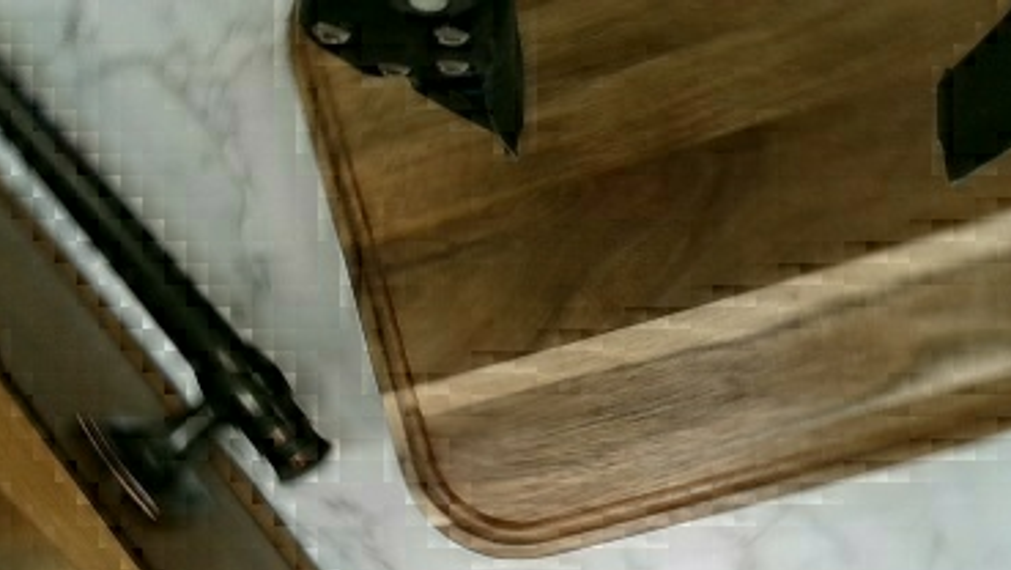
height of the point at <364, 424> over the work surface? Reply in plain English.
It's 0.0 in up.
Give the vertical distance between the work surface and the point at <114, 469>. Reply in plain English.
Its height is 4.0 in.
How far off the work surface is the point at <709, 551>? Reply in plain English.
It's 0.0 in up.
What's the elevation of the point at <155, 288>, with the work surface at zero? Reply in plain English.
Its height is 3.2 in.
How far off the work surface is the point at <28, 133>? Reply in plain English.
Its height is 3.2 in.
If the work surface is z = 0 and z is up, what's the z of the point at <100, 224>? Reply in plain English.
Its height is 3.2 in.
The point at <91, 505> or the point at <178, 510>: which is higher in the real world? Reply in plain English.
It's the point at <91, 505>.
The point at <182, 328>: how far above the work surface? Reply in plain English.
It's 3.2 in up.
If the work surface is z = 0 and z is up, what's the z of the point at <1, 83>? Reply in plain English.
Its height is 3.0 in.
